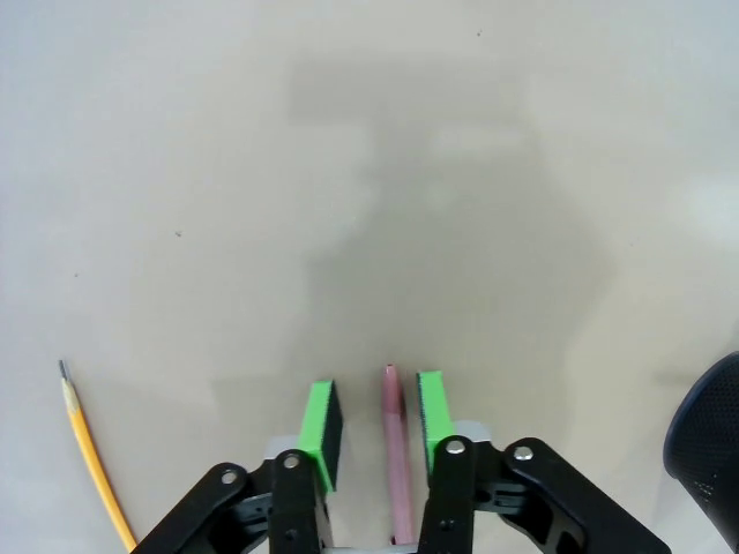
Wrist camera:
Question: I'd like the distance from the camera to the spot at <114, 381>. Report lengths in centimeters.
Answer: ~16.3 cm

Question: Give me the depth of the spot at <650, 223>. Report lengths in centimeters.
Answer: ~13.8 cm

Question: How far does the spot at <527, 82> lie from the point of view of this shot, in centimeters?
Answer: ~12.7 cm

Question: Estimate the real-world distance between the spot at <114, 381> and the spot at <180, 112>. Report lengths in centimeters.
Answer: ~12.1 cm

Question: Which is further into the scene, the spot at <116, 371> or the spot at <180, 112>?
Answer: the spot at <116, 371>

Question: how far apart the spot at <156, 178> and the spot at <650, 223>
Report lengths in centimeters.
Answer: ~19.0 cm

Question: Is it the case that the spot at <156, 178> lies farther from the camera than the spot at <97, 507>?
Answer: no

